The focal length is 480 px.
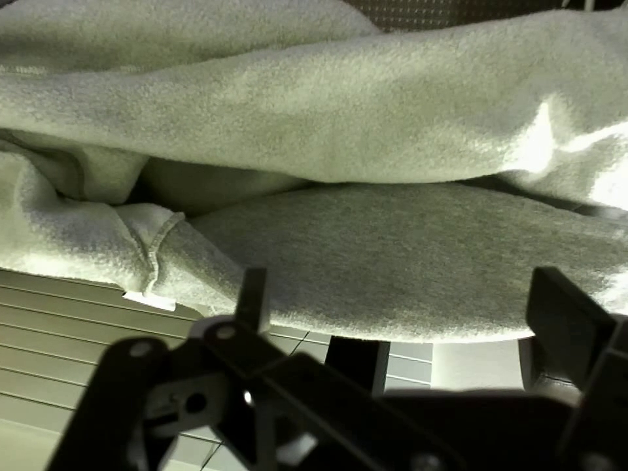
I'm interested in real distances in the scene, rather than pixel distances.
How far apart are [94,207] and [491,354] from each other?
138.7 cm

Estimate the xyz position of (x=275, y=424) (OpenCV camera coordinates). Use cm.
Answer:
(-0.8, 3.8, 9.7)

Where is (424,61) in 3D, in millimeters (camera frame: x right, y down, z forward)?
(65, -102, 283)

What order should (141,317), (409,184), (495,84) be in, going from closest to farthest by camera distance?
(495,84) < (409,184) < (141,317)

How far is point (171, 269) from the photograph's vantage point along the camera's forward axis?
10.58 inches

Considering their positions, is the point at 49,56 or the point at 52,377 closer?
the point at 49,56

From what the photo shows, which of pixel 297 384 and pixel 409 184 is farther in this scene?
pixel 409 184

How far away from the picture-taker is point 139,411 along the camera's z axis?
0.089 metres

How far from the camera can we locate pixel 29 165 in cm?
26.6

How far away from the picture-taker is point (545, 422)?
0.088 metres

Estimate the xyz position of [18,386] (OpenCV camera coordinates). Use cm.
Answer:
(-85.6, 44.0, 138.9)

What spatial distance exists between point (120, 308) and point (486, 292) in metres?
1.492

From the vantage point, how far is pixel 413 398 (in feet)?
0.312

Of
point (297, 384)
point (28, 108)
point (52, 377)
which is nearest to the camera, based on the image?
point (297, 384)

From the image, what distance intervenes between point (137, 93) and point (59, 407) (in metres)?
1.349

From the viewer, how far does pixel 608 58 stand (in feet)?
0.840

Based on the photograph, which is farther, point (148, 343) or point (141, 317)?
point (141, 317)

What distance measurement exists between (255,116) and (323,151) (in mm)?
47

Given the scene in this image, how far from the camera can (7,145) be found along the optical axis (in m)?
0.270

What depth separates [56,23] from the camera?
279mm

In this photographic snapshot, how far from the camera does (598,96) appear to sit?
0.261 metres

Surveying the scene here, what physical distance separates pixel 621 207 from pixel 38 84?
1.158 ft

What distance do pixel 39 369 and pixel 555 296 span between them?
160.9 cm
